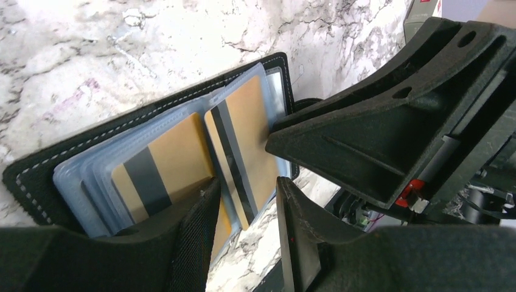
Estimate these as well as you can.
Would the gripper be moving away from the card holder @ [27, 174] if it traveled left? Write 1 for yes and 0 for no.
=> 0
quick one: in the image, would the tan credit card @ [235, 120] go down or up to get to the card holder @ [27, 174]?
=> down
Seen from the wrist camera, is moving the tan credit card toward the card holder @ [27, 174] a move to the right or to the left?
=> left
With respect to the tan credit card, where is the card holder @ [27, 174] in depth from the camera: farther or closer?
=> closer
